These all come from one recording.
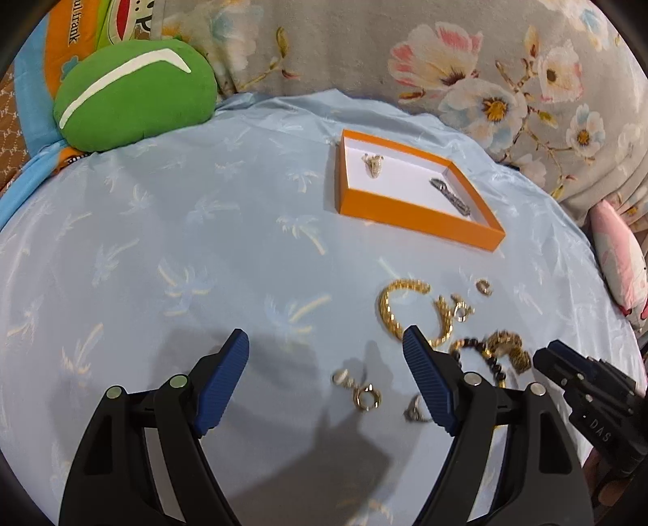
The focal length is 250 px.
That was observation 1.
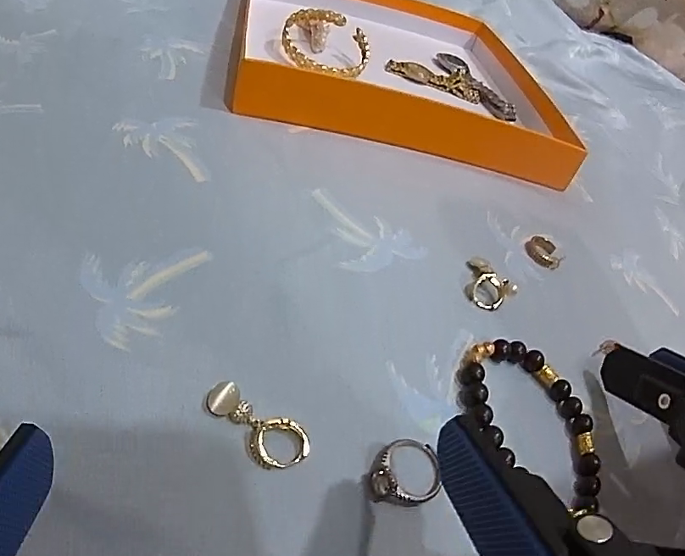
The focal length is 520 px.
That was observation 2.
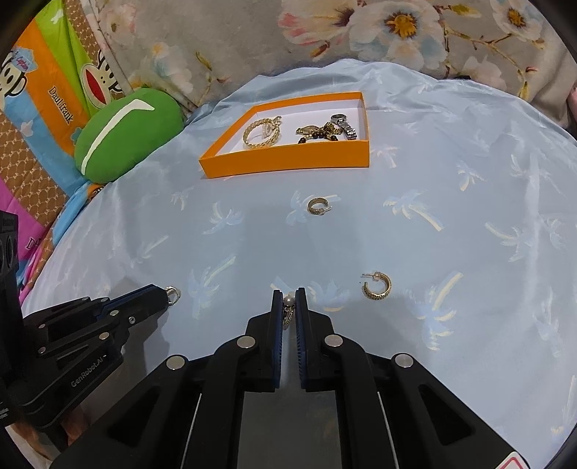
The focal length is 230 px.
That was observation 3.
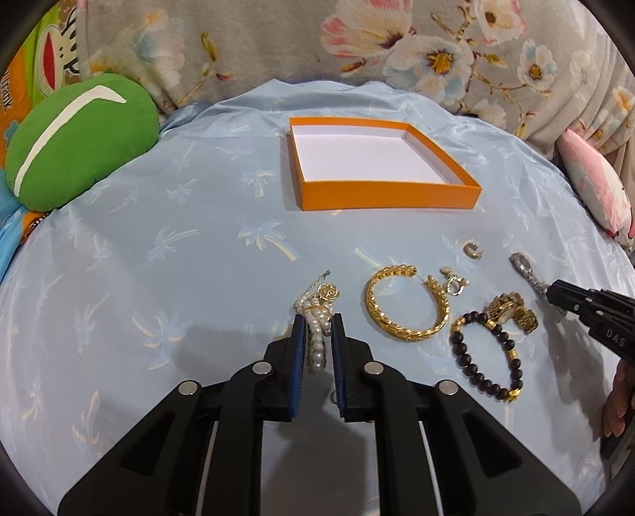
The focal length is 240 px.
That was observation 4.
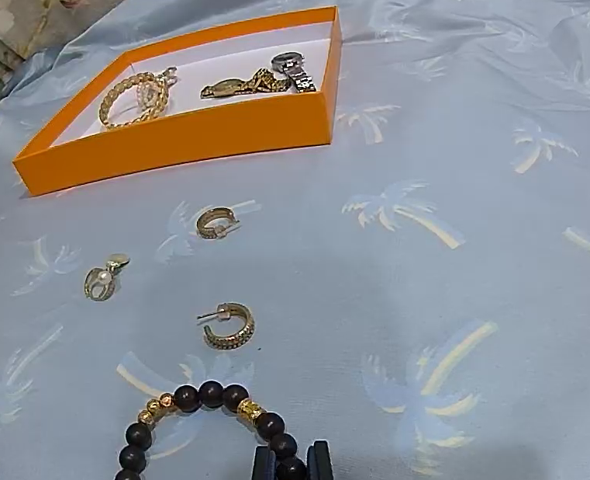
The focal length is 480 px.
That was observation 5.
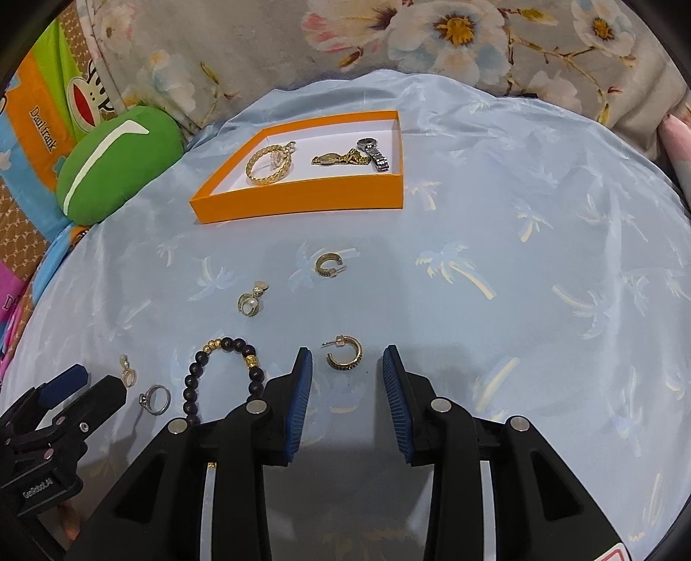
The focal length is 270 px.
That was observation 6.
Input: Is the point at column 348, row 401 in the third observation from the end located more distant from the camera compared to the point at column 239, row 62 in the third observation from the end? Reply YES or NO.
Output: NO
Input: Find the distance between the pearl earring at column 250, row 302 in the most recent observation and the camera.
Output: Around 16.1 centimeters.
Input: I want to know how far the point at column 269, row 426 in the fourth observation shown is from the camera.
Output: Somewhere near 10.1 centimeters.
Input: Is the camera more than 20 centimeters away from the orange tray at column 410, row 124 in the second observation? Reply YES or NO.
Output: YES
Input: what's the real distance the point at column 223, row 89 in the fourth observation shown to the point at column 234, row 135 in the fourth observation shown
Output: approx 17.8 centimeters
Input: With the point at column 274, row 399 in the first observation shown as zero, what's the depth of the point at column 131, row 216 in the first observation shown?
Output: 6.8 centimeters more distance.
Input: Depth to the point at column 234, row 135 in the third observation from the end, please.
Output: The depth is 33.6 centimeters.
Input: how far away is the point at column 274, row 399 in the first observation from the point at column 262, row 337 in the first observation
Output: Looks like 3.9 centimeters.
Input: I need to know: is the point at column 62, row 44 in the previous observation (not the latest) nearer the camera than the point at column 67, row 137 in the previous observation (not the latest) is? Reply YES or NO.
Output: NO
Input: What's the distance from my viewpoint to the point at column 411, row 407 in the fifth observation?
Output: Looks like 12.7 centimeters.
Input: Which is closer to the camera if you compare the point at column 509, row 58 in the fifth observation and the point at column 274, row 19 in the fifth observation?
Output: The point at column 509, row 58 in the fifth observation is closest.
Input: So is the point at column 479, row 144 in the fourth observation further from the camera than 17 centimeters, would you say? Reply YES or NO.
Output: YES
